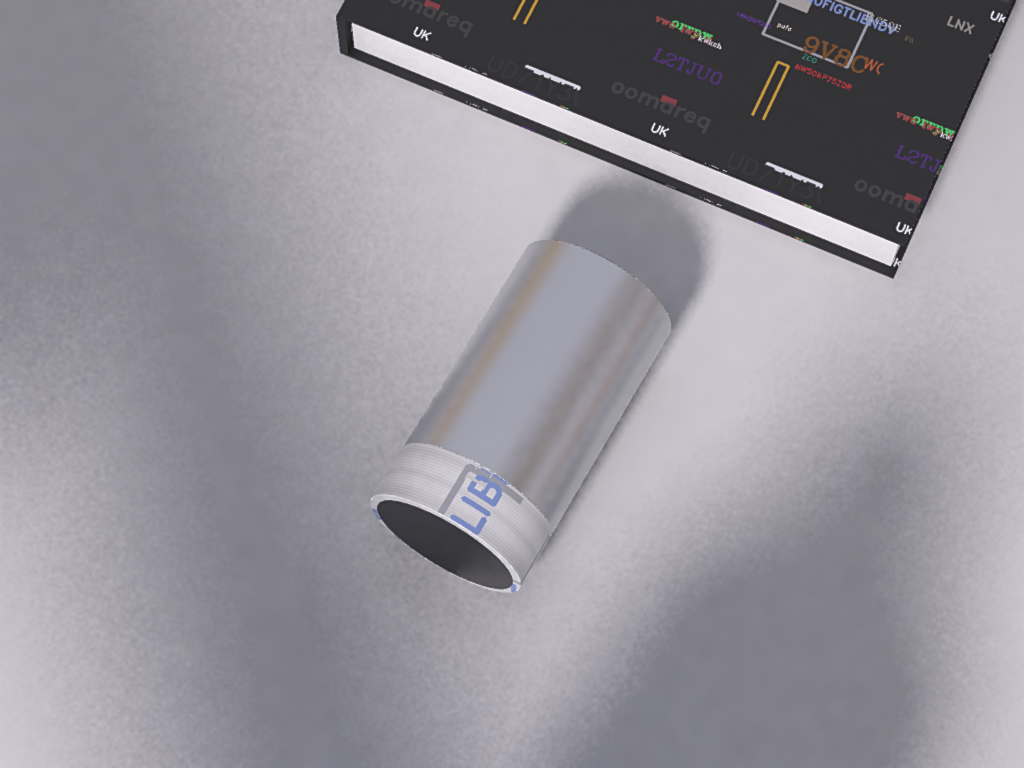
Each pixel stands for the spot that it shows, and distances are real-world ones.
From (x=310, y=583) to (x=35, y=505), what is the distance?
0.06 metres

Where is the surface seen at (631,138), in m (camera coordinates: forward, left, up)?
(0.532, -0.024, 0.050)

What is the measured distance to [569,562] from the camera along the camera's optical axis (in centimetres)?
50.8

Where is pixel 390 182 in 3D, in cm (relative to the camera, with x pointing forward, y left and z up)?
(53.9, 2.5, 4.2)

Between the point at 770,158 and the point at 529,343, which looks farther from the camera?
the point at 770,158

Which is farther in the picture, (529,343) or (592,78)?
(592,78)

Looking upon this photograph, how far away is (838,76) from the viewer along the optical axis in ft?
1.74

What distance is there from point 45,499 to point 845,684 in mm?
161

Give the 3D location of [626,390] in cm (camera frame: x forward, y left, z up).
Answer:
(49.9, -2.2, -0.1)

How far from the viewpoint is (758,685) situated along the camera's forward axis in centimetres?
49.9

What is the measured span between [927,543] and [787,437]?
35 millimetres

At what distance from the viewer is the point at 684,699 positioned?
49.8cm

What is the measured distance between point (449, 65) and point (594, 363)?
0.08 metres

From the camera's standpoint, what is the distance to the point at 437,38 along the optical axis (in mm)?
533

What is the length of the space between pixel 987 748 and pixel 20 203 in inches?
8.82

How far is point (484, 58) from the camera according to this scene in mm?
532

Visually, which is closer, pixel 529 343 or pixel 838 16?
pixel 529 343

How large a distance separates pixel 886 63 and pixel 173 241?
15.1 centimetres

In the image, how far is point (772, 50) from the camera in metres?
0.53

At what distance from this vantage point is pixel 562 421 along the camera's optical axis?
1.598 ft

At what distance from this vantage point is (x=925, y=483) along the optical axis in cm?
51.5
